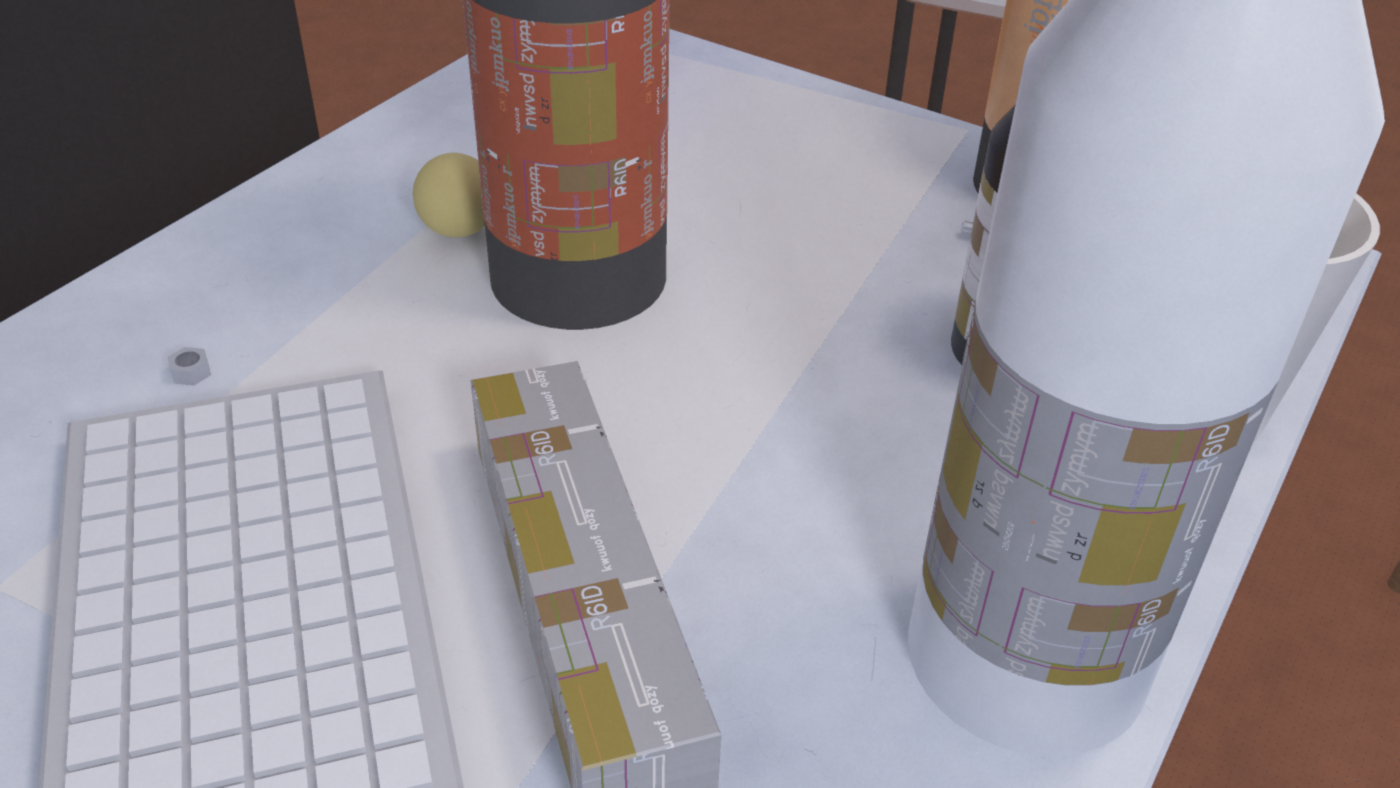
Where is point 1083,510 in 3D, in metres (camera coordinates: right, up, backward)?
(0.110, -0.033, -0.377)

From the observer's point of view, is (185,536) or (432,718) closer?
(432,718)

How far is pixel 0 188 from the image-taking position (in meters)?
0.918

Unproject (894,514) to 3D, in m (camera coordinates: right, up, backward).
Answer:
(0.080, -0.049, -0.539)

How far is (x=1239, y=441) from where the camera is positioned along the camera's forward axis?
36.7 cm

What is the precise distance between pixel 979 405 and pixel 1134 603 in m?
0.080

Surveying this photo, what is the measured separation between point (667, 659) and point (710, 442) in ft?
0.506

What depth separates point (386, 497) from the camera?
519mm

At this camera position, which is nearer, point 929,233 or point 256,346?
point 256,346

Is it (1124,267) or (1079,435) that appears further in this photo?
(1079,435)

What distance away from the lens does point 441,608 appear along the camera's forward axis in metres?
0.495

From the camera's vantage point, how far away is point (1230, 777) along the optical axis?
1500 millimetres

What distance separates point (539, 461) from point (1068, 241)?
0.771 ft

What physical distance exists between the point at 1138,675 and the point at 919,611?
7.6 cm

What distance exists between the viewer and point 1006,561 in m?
0.404

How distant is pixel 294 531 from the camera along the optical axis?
0.500m

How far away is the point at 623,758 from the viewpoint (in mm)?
401
